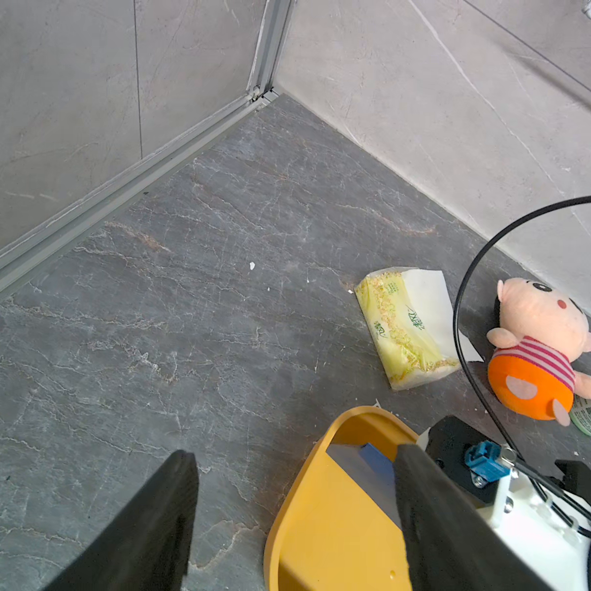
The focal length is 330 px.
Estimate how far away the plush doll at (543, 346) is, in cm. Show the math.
Physical span: about 16.1 cm
Endpoints: (542, 283), (546, 419)
Span in pixels = sqrt((546 - 542)^2 + (419 - 283)^2) = 136 px
Depth = focal length * physical span / span in pixels = 330 * 16.1 / 136 = 39.1 cm
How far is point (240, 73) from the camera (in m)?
0.568
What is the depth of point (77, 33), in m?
0.300
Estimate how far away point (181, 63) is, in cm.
43.5
